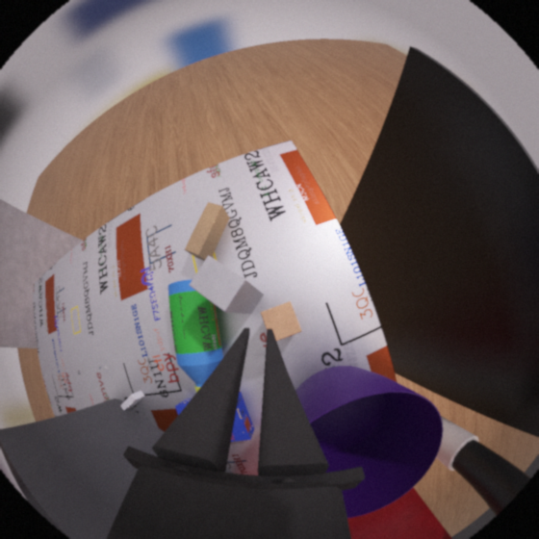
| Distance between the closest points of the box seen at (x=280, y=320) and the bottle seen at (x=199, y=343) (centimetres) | 6.9 |
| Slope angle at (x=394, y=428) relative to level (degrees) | 85 |
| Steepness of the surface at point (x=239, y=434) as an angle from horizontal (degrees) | 0 |
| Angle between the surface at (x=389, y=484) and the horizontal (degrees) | 89 |
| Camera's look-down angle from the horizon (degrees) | 76 |
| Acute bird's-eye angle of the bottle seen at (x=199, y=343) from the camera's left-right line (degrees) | 80 |
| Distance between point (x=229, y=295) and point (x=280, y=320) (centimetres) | 6.0 |
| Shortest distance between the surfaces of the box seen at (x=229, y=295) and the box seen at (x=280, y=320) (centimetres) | 2.1 |
